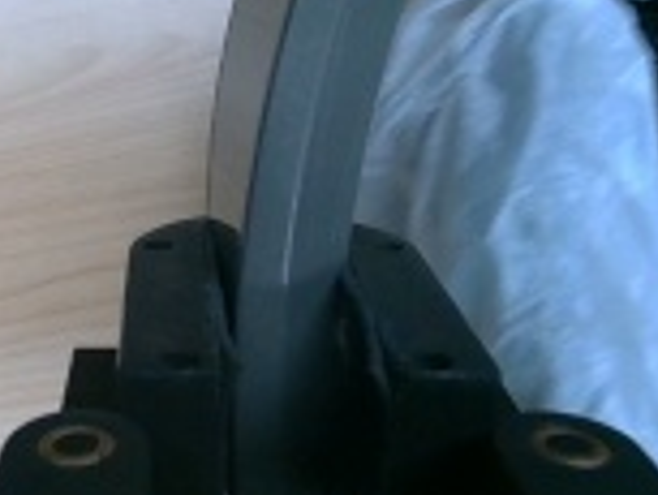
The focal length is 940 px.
- I need the depth offset of point <88, 213> relative to point <574, 200>, please.
- 23.2 cm
- Give me the depth of point <191, 488>.
- 7.9 cm
- What's the z-distance of point <294, 36> from the camera?
- 8.6 cm
- Estimate how far point <294, 36> lies from point <88, 213> in the physical scene.
- 33.4 cm
- Depth of point <277, 170> from the viewer?
- 9.0 cm
- So is point <277, 264> further from the camera than 4.3 cm, would you say?
- yes
- Estimate the distance that separates point <191, 488> and point <574, 200>.
- 11.1 cm
